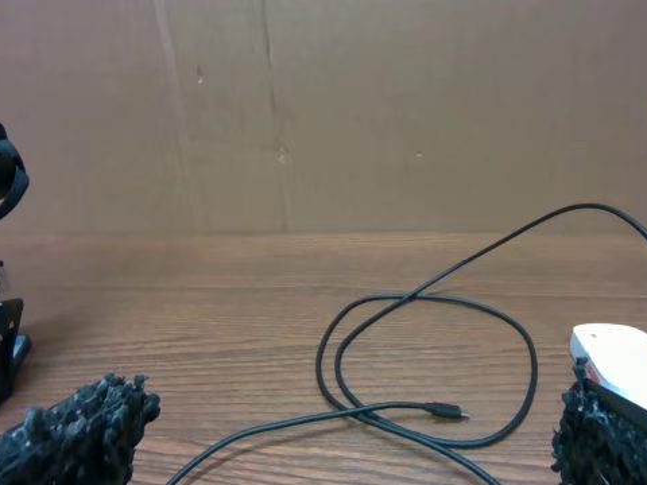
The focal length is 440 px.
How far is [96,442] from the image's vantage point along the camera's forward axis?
0.081 meters

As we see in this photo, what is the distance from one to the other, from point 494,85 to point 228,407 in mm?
470

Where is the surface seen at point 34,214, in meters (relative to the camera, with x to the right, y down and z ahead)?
(-0.466, -0.045, 0.740)

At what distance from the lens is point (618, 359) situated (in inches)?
11.00

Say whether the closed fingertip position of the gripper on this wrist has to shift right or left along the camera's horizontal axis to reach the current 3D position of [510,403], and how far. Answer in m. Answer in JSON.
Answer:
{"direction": "right", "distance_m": 0.136}

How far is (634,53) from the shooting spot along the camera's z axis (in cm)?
48.4

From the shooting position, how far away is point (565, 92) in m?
0.516

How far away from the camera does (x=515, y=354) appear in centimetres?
37.1

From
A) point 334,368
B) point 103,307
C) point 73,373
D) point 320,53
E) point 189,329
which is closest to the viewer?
point 334,368

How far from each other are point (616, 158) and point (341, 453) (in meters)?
0.502

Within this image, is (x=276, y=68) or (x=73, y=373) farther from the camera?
(x=276, y=68)

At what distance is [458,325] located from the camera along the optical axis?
417mm

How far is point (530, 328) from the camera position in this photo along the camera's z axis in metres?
0.402

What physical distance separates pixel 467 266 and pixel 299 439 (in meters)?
0.302

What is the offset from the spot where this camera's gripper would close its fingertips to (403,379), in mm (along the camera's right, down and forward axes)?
(60, 79, 265)

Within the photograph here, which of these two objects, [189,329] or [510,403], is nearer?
[510,403]

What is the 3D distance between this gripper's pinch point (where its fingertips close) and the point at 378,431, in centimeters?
24.5

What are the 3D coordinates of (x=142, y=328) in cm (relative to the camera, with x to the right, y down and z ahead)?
(-18.5, 8.8, 46.5)

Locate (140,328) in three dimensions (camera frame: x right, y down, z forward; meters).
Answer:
(-0.187, 0.088, 0.465)

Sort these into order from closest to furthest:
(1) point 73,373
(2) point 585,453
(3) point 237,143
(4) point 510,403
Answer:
1. (2) point 585,453
2. (4) point 510,403
3. (1) point 73,373
4. (3) point 237,143

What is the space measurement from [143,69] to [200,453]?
50.8 centimetres

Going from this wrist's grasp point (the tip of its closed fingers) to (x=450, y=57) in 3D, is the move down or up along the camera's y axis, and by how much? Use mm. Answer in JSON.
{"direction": "up", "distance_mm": 263}

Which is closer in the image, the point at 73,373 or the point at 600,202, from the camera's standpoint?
the point at 73,373

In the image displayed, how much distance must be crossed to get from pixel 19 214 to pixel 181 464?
62.1cm

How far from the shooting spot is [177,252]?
631 millimetres

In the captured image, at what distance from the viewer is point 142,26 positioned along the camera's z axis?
0.585 metres

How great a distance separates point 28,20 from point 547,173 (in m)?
0.723
